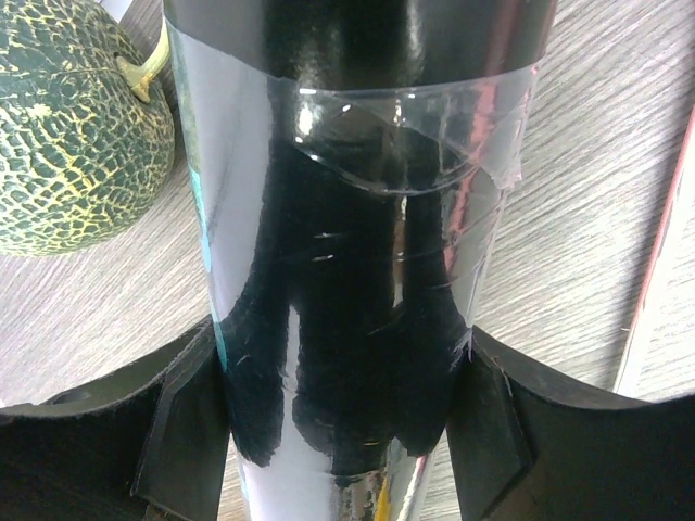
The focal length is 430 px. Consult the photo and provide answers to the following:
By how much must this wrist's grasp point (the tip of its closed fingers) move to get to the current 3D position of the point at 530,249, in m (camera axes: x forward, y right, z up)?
(0.027, 0.079, 0.024)

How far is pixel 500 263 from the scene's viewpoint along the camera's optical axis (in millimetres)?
183

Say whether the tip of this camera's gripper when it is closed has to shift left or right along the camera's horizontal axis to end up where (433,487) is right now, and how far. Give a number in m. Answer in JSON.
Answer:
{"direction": "right", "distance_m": 0.021}

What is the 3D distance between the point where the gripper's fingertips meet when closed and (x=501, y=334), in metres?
0.08

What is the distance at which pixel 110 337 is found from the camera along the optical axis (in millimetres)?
321

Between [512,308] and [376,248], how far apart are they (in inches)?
5.35

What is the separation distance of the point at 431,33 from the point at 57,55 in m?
0.16

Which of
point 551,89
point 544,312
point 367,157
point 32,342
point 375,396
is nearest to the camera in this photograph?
point 367,157

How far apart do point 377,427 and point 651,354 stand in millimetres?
138

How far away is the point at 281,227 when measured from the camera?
2.74 inches

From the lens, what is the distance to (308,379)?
3.29 inches

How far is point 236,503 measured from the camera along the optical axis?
85 mm

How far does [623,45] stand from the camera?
0.475 ft

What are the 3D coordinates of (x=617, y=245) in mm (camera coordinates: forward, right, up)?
(162, 103, 7)

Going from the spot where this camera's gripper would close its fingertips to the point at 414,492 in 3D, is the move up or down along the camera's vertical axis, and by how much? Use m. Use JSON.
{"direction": "down", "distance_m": 0.042}

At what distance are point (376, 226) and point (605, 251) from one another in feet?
0.45

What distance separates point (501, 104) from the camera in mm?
66

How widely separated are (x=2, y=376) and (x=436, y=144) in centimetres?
51.5

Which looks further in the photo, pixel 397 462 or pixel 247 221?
pixel 397 462

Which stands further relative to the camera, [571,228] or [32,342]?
[32,342]

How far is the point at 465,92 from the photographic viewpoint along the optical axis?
2.43 inches

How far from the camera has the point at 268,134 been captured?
0.06 m

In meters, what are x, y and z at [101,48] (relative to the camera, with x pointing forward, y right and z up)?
(0.170, -0.100, 0.086)

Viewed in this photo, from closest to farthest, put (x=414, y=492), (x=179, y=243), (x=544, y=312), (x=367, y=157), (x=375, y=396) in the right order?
(x=367, y=157)
(x=375, y=396)
(x=414, y=492)
(x=544, y=312)
(x=179, y=243)

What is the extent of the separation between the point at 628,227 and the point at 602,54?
0.206 ft

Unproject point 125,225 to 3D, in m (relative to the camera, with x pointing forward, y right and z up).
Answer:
(0.201, -0.106, 0.018)
